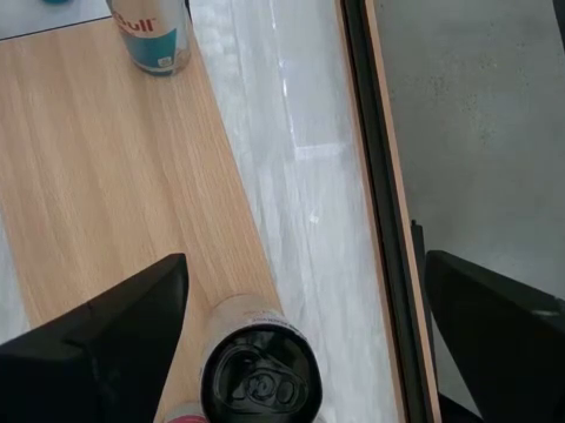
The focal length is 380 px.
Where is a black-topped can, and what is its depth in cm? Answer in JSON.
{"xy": [261, 387], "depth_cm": 16.3}
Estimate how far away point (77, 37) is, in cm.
33.1
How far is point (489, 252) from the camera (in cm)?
130.1
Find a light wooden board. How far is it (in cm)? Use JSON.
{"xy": [118, 186], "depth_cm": 32.2}
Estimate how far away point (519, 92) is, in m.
1.382
